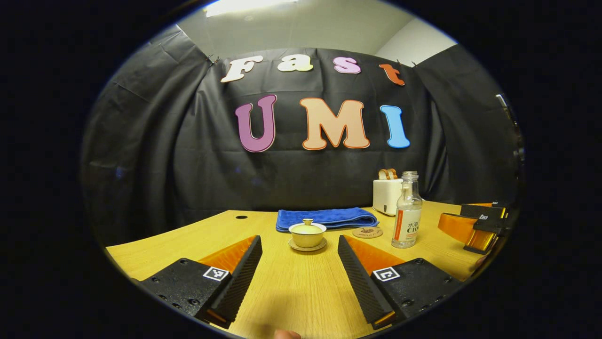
the lidded teacup seen at (307,234) vs point (239,199) nearer: the lidded teacup seen at (307,234)
which farther point (266,234) vs point (331,69): point (331,69)
depth of point (333,248): 30.1 centimeters
est. distance the lidded teacup seen at (307,234) to point (236,230): 27.5 centimeters
depth of point (236,230): 42.9 centimeters
